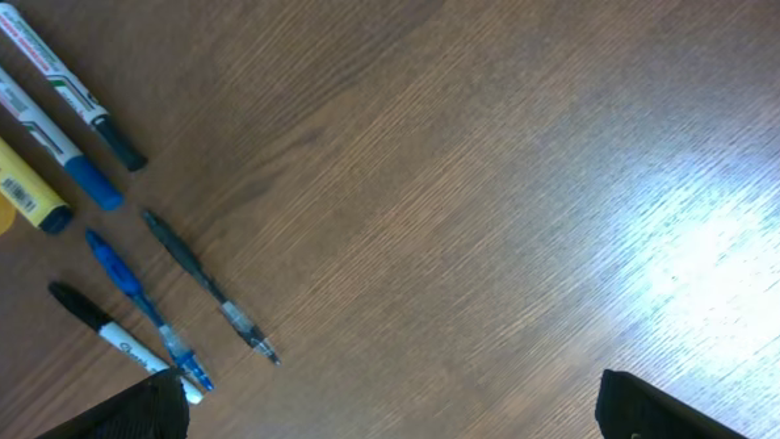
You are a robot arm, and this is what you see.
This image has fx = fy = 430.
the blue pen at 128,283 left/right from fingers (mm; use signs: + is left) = 193
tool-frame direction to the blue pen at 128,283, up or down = down
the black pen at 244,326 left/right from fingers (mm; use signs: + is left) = 110
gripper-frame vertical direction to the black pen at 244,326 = down
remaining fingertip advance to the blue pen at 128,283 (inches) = 7.4
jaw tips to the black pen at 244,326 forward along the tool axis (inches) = 7.0
